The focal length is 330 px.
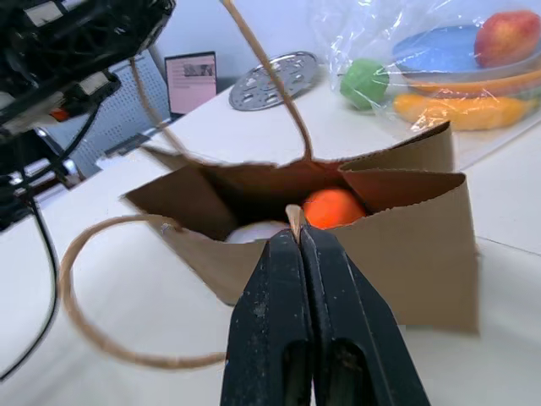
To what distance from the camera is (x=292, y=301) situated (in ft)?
0.210

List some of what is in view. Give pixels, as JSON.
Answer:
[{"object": "brown paper bag", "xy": [406, 255]}]

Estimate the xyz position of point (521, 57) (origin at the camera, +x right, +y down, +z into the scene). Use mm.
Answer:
(282, -161, 362)

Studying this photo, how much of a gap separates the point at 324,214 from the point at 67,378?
26.2 centimetres

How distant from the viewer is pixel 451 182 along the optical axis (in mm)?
131

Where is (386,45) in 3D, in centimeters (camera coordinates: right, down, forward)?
(18.7, -24.5, 51.3)

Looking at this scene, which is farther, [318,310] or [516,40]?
[516,40]

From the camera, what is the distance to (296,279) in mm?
69

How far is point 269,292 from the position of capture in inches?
2.62

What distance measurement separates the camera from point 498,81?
0.357 m

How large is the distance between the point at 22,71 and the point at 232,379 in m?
0.163

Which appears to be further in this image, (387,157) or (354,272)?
(387,157)

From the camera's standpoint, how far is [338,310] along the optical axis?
0.204 feet

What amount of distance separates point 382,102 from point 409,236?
1.209 ft

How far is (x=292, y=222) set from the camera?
10.5 cm

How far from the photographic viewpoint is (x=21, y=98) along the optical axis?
151mm

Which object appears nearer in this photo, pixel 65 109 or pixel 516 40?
pixel 65 109
